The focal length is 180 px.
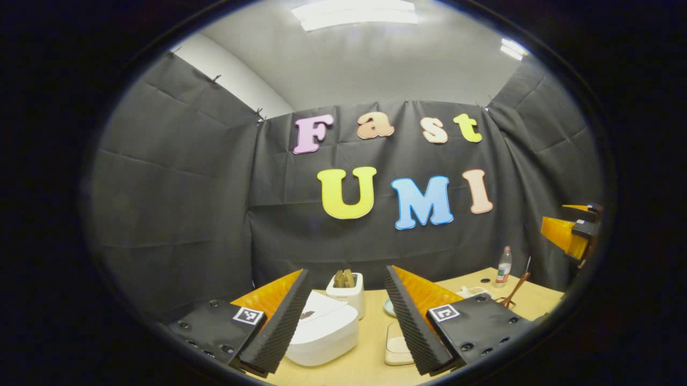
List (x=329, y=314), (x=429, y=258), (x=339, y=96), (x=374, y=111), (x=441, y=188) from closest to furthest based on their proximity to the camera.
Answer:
(x=329, y=314) < (x=429, y=258) < (x=441, y=188) < (x=374, y=111) < (x=339, y=96)

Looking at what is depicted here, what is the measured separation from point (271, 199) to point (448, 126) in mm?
1477

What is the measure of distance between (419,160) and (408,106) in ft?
1.873

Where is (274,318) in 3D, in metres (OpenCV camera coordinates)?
(-0.039, 0.079, 0.067)

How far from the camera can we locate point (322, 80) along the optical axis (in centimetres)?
229.6

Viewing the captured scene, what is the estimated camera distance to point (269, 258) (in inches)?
40.52

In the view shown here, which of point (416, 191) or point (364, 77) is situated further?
point (364, 77)

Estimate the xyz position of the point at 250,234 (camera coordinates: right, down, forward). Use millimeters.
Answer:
(-695, 328, 1120)

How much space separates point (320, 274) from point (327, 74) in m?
3.066

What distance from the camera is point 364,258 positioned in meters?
0.945

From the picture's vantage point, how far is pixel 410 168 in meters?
1.022

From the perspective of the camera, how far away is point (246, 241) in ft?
3.504

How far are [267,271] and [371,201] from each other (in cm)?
90.0

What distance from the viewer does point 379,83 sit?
2285 millimetres

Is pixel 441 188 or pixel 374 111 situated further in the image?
pixel 374 111

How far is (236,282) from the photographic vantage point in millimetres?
848

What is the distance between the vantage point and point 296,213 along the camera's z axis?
3.547 feet

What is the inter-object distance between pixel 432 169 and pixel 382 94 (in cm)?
247.1

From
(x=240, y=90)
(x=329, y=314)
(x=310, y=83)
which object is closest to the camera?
(x=329, y=314)

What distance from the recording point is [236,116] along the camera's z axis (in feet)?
3.486

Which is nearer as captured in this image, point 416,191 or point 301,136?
point 416,191

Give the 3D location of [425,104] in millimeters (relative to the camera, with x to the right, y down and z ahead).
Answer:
(694, -878, 1138)

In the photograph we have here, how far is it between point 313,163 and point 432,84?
105.43 inches
